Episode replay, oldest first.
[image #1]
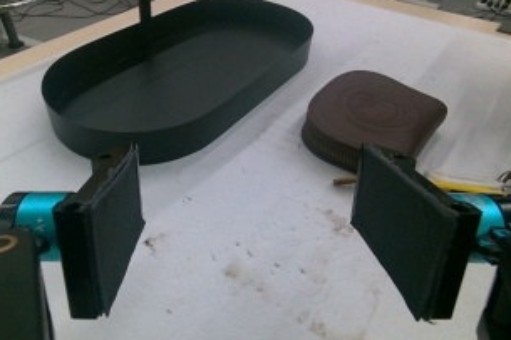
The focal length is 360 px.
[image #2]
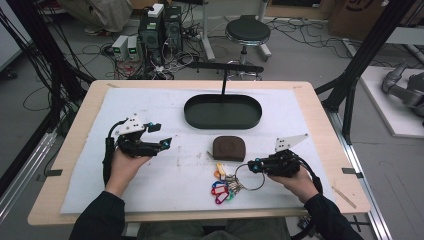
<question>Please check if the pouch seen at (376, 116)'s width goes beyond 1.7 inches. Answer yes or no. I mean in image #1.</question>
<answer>yes</answer>
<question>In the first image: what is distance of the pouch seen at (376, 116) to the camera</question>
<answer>roughly 10.4 inches</answer>
